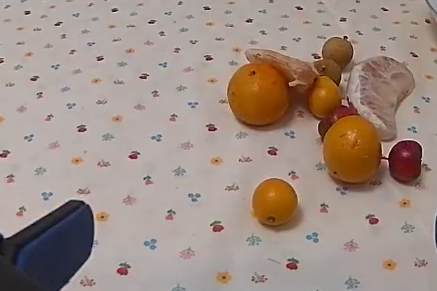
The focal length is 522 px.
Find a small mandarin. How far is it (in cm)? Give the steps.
Pixel: (274, 203)
Edge pixels: (274, 178), (274, 227)
Size in the image = 227 − 178 = 49 px
Actual size ≈ 2.7 cm
Depth = focal length × actual size ÷ size in the image = 522 × 2.7 ÷ 49 = 28.8 cm
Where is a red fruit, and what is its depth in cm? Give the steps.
Pixel: (405, 160)
Edge pixels: (404, 140), (404, 183)
Size in the image = 183 − 140 = 43 px
Actual size ≈ 2.7 cm
Depth = focal length × actual size ÷ size in the image = 522 × 2.7 ÷ 43 = 32.8 cm
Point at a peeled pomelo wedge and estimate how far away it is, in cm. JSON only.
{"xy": [377, 91], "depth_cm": 36.6}
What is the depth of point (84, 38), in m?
0.429
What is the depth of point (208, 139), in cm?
33.6
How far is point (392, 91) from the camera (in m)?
0.375
